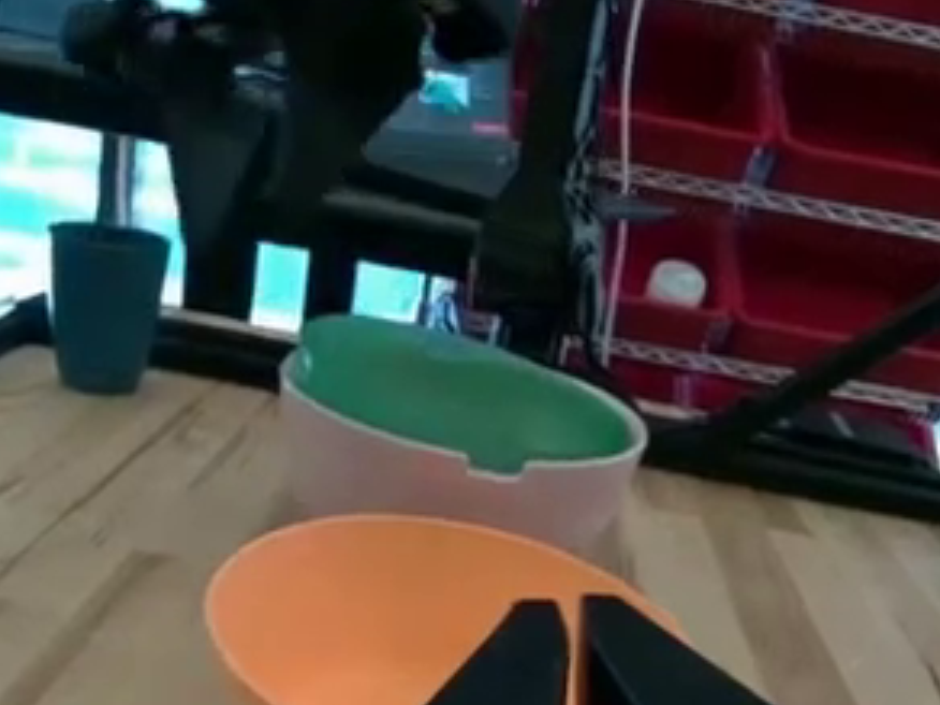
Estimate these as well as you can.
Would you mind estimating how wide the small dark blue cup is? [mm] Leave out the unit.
70
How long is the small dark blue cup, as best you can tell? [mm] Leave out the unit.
111
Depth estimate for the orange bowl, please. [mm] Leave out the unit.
428
